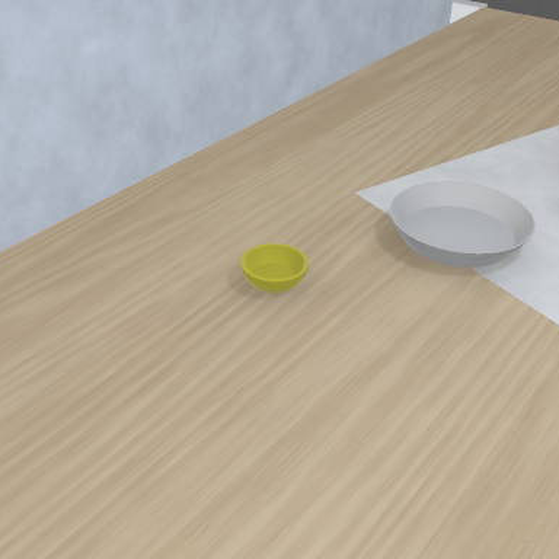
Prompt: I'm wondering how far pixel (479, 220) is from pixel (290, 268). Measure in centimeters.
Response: about 19.8 cm

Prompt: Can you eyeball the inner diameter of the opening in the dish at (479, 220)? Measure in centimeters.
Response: about 12.5 cm

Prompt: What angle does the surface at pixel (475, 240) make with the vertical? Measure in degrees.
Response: about 90°

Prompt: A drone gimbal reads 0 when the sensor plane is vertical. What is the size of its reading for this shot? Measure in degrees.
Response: about 35°

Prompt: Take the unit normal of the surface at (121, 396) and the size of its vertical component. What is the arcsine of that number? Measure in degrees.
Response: about 90°

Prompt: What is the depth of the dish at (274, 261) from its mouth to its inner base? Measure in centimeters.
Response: about 1.5 cm

